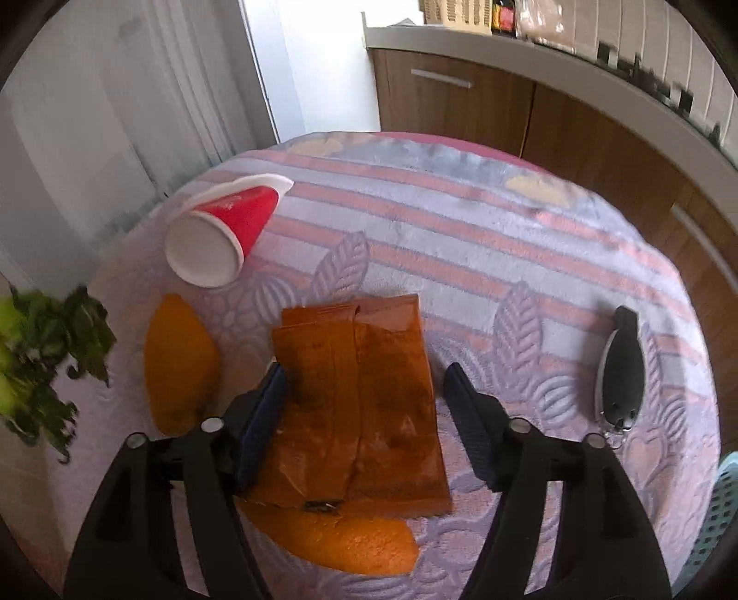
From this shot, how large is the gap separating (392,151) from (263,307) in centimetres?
16.3

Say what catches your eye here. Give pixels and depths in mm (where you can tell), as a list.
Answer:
- red paper cup (226, 236): 134 mm
- crumpled brown paper bag (365, 402): 103 mm
- black key fob (621, 369)

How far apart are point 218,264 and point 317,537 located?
0.472 ft

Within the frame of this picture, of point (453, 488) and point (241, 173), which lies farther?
point (241, 173)

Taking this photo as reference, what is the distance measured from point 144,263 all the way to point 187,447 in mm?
193

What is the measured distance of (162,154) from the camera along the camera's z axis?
2.045ft

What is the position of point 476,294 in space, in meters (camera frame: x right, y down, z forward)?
(0.056, -0.003, 0.142)

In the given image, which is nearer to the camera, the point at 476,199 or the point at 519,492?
the point at 519,492

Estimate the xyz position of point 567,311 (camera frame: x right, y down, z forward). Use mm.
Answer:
(111, 6, 131)

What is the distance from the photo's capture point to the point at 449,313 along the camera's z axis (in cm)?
13.8

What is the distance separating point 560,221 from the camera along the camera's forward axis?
159 mm

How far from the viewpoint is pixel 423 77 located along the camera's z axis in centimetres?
39.9

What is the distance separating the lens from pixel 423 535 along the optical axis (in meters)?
0.086

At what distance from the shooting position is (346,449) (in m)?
0.090

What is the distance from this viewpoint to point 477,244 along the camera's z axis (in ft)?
0.515

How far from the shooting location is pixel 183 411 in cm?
10.4

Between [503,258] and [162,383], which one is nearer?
[162,383]

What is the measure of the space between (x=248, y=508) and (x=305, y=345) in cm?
7.2
